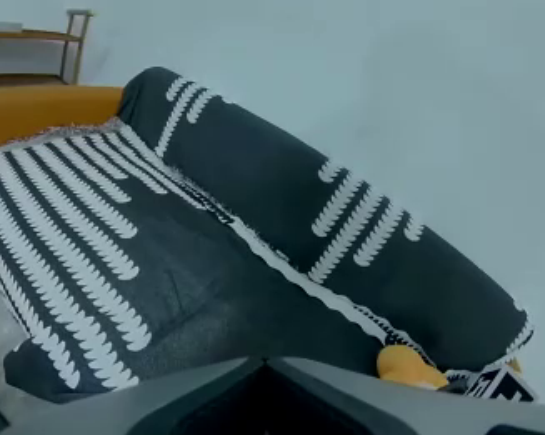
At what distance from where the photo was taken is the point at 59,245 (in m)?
0.401

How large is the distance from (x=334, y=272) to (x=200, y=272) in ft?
1.130

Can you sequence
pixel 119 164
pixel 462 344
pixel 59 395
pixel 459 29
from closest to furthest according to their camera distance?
pixel 59 395
pixel 459 29
pixel 462 344
pixel 119 164

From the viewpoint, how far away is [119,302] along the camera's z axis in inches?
14.87

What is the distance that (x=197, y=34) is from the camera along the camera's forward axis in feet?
2.464

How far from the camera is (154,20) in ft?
2.646

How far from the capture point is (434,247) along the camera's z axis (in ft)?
1.904

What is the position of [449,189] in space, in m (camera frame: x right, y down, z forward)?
(0.452, -0.078, 0.570)

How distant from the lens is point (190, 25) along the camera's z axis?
0.752 meters

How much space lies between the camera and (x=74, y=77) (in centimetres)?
89.7

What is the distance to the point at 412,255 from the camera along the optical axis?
1.920 feet

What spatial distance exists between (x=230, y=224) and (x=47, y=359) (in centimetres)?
54.4

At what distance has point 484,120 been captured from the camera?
1.604 feet

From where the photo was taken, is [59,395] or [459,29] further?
[459,29]

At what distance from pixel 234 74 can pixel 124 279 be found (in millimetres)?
674

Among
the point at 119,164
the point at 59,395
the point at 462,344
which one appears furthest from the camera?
the point at 119,164

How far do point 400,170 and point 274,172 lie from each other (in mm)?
339

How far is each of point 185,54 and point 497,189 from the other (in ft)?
3.434

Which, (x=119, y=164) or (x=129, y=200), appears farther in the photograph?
(x=119, y=164)

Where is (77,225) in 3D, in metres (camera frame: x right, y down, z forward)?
(-0.413, 0.012, 0.455)

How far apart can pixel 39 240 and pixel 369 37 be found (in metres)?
0.882

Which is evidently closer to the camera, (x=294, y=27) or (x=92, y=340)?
(x=92, y=340)

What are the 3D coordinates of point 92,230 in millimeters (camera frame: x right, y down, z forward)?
(-379, 24, 463)
